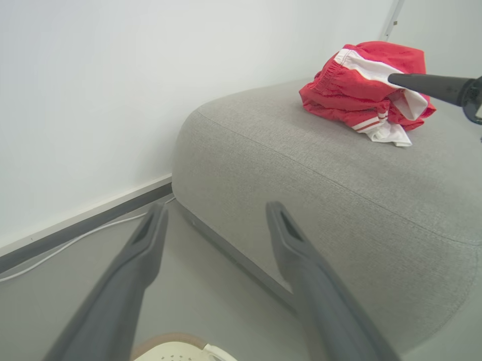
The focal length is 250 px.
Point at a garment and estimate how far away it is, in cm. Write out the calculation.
Position in the image: (349, 96)
Opposite edges: (326, 63), (433, 112)
Apparent size = sqrt((433 - 326)^2 + (112 - 63)^2) = 118 px
Real size: about 18.5 cm
Distance from the camera = focal length * real size / apparent size = 250 * 18.5 / 118 = 39.2 cm
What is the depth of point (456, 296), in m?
0.285
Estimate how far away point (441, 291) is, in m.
0.286
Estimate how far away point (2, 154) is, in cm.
41.7
